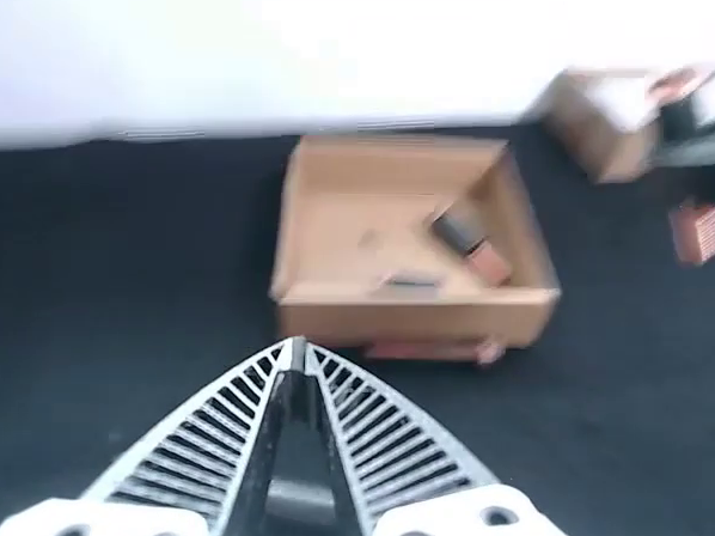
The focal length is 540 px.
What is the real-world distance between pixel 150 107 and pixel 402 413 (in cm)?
43.9

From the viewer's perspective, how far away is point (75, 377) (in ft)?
0.978

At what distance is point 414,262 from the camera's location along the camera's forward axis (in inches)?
15.12

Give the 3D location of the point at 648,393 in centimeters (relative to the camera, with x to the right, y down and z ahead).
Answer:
(17.3, 7.4, 33.0)

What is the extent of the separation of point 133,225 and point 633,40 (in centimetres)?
47.4

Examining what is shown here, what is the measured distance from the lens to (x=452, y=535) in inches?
2.82

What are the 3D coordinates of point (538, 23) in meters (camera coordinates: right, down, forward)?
(0.159, -0.215, 0.481)

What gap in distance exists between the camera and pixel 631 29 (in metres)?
0.506

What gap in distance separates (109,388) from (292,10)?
311mm

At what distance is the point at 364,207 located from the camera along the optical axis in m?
0.420

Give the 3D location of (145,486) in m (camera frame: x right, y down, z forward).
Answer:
(-0.031, 0.032, 0.081)

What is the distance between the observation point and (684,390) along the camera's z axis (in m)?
0.333

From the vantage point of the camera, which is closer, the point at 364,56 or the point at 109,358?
the point at 109,358

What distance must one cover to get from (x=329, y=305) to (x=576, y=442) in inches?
6.05

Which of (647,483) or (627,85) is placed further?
(627,85)

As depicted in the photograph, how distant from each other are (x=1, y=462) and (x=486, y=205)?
1.146ft

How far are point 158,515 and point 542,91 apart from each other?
54.3cm

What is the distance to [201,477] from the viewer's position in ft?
0.278

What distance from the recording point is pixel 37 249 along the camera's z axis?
359 mm

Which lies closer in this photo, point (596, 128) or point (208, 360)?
point (208, 360)

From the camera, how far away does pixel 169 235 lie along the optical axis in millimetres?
384
